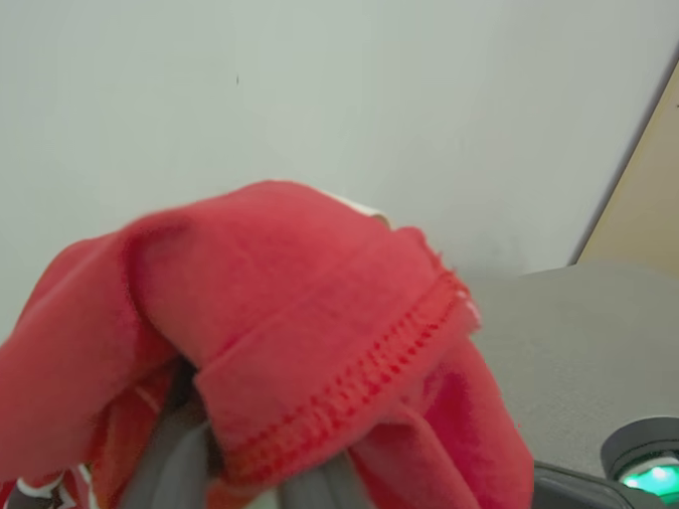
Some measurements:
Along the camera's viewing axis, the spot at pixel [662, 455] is 0.21 m out.
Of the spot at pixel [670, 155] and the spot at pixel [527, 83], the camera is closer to the spot at pixel [527, 83].
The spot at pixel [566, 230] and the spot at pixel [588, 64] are 0.54 m apart.
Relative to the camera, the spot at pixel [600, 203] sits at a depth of 1.75 m.
